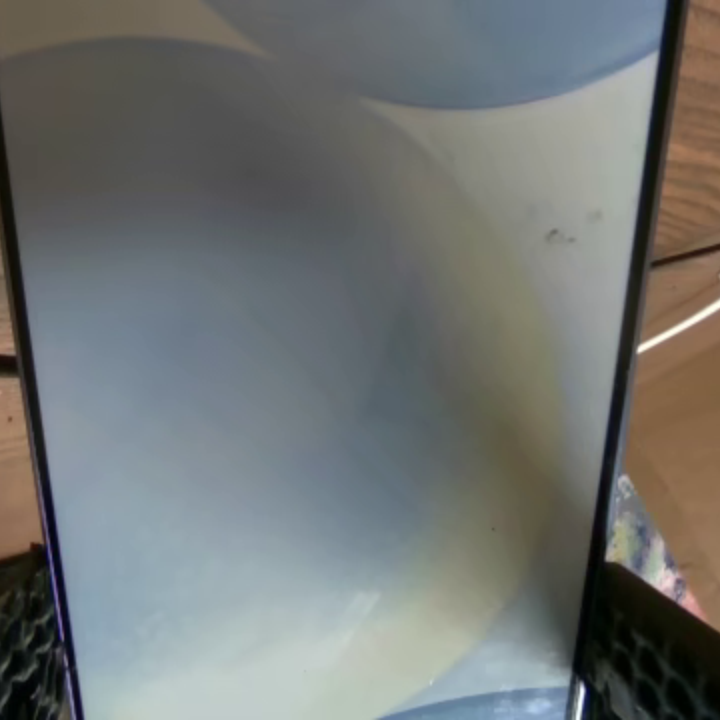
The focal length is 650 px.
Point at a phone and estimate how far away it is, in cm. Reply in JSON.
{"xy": [329, 187], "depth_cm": 7.2}
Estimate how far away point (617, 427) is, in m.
0.081
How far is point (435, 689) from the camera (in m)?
0.092
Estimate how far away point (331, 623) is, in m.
0.089
